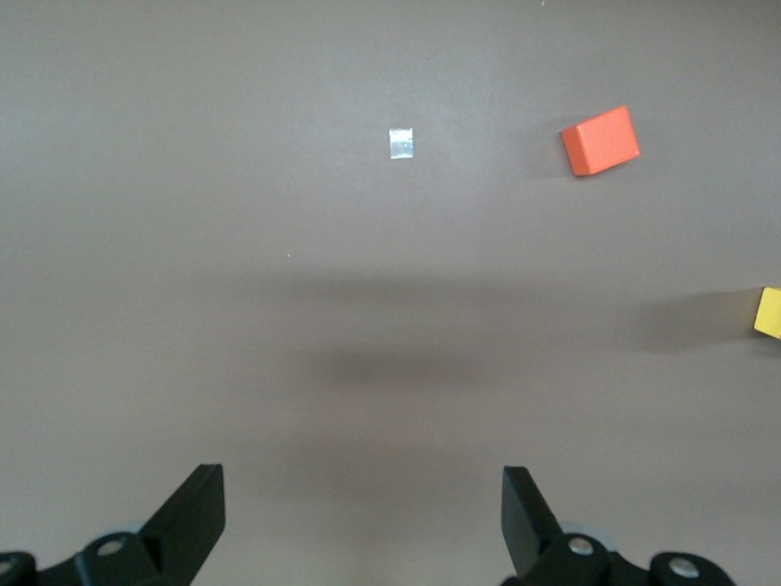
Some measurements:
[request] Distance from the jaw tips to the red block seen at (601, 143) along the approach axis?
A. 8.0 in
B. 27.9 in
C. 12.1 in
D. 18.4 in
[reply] C
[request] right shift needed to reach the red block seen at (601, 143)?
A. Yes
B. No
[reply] A
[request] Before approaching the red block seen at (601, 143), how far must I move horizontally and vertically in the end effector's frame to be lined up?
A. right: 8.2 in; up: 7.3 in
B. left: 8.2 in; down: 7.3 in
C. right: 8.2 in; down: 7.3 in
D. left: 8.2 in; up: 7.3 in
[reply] A
